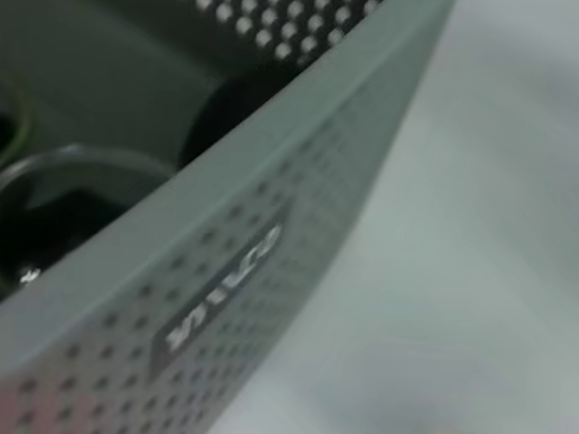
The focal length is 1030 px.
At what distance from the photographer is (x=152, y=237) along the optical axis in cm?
17.4

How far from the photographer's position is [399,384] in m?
0.362

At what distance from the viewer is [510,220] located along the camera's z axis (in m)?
0.438

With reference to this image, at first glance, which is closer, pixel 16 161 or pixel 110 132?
pixel 16 161

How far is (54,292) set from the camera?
0.160m

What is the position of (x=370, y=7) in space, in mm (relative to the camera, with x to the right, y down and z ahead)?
(31, -79, 393)

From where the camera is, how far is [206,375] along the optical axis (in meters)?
0.271

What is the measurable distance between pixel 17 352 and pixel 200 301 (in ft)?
0.262

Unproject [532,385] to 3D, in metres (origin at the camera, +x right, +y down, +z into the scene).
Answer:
(0.090, 0.063, 0.375)

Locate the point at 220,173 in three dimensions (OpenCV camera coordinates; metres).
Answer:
(-0.013, -0.008, 0.188)

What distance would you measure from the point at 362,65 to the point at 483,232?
0.219m

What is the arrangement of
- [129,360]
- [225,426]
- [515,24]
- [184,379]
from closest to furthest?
[129,360] < [184,379] < [225,426] < [515,24]

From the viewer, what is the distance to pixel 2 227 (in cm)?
31.4

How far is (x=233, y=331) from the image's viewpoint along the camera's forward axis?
0.891ft

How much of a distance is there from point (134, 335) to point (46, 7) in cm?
28.3

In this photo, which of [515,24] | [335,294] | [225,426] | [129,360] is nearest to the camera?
[129,360]

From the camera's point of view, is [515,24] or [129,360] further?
[515,24]

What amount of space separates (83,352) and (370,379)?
0.187 metres

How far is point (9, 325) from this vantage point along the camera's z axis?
0.154 metres

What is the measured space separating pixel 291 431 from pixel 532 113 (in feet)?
0.761

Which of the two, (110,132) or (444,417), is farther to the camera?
(110,132)

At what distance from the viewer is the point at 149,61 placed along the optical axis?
1.466ft

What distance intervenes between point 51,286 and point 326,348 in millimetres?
214
